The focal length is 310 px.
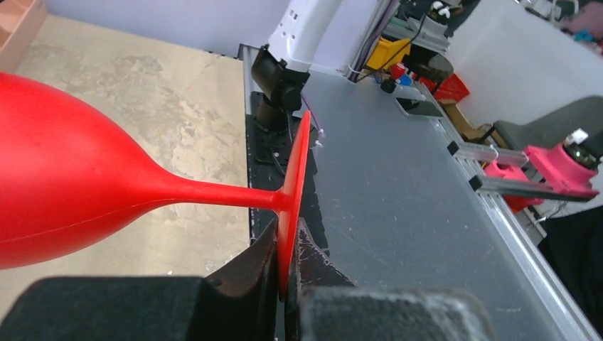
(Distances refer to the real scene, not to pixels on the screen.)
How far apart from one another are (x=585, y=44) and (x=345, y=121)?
240.1 centimetres

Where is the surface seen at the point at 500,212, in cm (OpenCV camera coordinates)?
(42.9, 8.5, 66.8)

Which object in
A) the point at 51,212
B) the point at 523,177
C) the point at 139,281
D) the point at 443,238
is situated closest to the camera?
the point at 139,281

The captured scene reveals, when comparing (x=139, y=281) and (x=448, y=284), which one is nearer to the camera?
(x=139, y=281)

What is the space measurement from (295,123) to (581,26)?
264.3 cm

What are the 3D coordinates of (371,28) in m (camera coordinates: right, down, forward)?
(0.163, -0.362, 0.756)

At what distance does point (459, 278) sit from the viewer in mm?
501

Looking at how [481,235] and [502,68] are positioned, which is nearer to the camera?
[481,235]

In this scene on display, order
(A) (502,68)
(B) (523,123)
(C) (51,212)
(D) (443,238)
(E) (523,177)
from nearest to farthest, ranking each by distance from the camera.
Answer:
(C) (51,212) < (D) (443,238) < (E) (523,177) < (B) (523,123) < (A) (502,68)

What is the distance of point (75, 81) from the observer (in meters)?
0.503

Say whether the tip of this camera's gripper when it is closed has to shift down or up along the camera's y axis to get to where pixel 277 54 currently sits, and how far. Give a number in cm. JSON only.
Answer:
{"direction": "up", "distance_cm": 20.4}

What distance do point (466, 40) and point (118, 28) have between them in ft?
10.587

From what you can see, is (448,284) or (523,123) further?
(523,123)

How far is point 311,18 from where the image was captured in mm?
418

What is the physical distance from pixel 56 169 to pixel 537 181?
1056mm

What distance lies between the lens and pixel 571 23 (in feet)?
7.172

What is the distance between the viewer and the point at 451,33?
1337mm

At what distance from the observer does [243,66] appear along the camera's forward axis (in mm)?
709

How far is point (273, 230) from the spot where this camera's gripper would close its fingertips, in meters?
0.023

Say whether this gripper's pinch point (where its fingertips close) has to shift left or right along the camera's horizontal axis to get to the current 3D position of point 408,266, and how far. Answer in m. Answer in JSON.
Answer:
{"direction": "right", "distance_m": 0.170}

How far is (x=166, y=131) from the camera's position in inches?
19.70

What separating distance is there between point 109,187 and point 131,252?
300 mm

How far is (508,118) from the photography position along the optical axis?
2.510 metres

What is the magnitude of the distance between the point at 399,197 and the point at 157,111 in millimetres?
463

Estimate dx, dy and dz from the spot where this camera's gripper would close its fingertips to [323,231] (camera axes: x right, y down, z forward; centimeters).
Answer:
(3.5, 6.4, 32.0)

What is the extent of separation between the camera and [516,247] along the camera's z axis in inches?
24.01

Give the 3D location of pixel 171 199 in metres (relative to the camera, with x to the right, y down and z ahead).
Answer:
(-0.053, 0.010, 0.119)
